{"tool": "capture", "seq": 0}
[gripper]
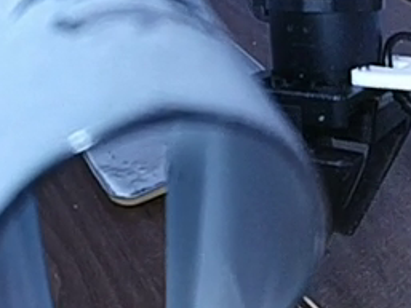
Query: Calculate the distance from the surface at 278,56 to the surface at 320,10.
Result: About 3.3cm
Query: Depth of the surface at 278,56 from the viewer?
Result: About 25.6cm
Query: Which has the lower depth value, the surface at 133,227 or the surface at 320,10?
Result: The surface at 320,10
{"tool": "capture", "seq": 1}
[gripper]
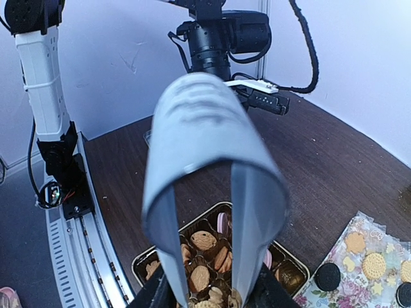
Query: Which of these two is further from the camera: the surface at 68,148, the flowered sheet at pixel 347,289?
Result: The surface at 68,148
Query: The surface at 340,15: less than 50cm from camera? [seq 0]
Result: Yep
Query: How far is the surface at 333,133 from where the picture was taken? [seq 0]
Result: About 23.9cm
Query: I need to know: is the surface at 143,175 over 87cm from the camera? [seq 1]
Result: Nope
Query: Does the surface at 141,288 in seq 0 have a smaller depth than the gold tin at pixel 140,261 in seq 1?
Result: Nope
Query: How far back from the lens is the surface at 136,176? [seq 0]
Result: About 41.8cm
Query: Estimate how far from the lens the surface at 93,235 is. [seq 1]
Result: About 34.3cm
